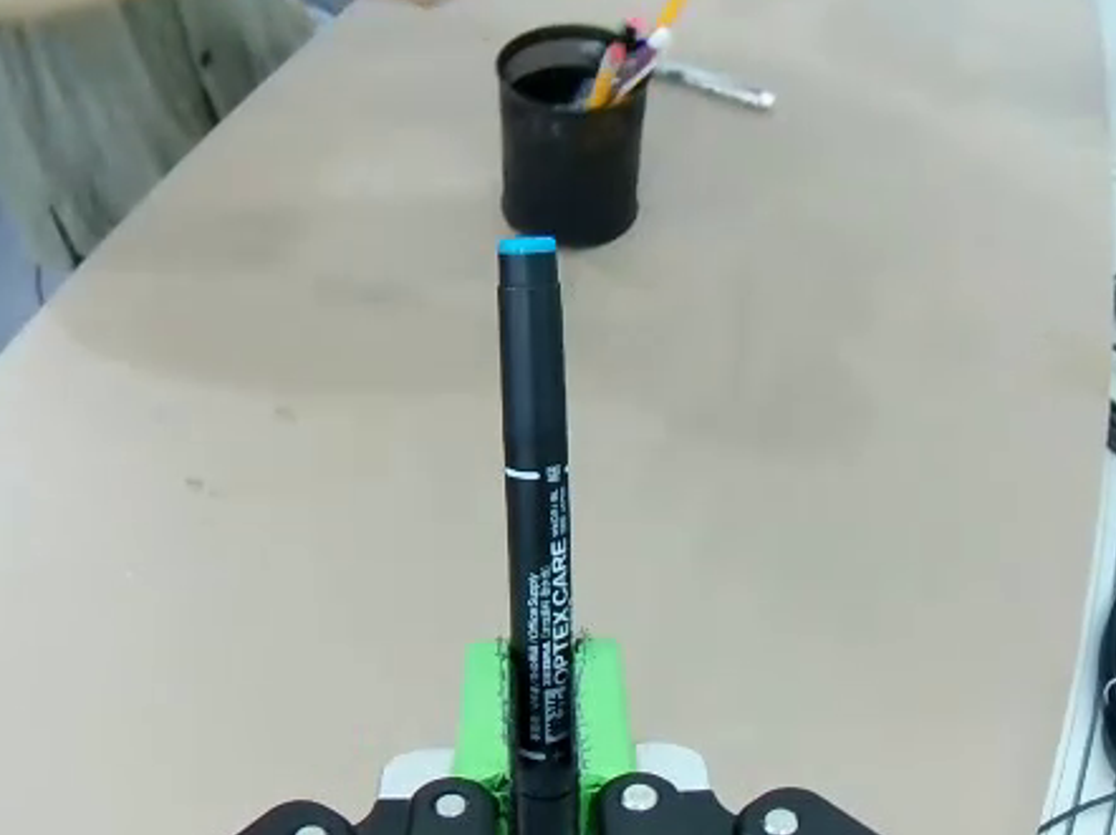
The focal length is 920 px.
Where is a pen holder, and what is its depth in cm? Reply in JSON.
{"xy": [569, 152], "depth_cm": 44.7}
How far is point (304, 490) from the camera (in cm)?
42.6
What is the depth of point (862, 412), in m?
0.44
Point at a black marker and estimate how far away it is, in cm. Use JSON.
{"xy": [528, 266], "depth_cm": 11.7}
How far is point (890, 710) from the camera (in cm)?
36.1
